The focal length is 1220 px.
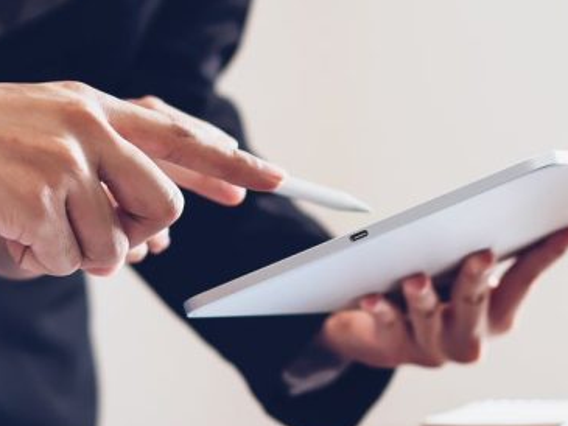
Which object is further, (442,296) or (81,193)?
(442,296)

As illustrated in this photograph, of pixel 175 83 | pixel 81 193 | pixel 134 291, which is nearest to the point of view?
pixel 81 193

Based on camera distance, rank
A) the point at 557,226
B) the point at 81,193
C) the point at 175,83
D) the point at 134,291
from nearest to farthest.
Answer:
the point at 81,193 → the point at 557,226 → the point at 175,83 → the point at 134,291

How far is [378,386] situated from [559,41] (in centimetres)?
119

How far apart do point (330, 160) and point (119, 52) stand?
130 cm

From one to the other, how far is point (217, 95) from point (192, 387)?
126 cm

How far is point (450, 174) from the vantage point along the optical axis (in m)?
2.24

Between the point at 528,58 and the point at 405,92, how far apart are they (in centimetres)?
27

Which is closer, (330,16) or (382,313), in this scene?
(382,313)

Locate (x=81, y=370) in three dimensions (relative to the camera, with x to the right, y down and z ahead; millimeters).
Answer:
(-212, 166, 1287)

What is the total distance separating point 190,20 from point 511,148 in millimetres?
1026

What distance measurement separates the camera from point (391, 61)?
92.8 inches

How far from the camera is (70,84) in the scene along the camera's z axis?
0.66 metres

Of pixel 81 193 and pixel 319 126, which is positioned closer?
pixel 81 193

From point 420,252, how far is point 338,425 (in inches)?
11.0

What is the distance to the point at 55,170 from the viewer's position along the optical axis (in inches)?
24.2

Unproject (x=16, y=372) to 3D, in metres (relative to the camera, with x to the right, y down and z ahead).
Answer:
(-0.27, 0.16, 1.23)

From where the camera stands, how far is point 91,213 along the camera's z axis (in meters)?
0.64

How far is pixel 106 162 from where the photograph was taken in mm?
628

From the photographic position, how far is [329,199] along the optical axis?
2.82ft

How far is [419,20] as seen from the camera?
233cm

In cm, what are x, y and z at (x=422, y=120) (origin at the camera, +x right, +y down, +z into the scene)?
(26, -17, 230)

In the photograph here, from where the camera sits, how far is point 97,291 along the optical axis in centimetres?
232
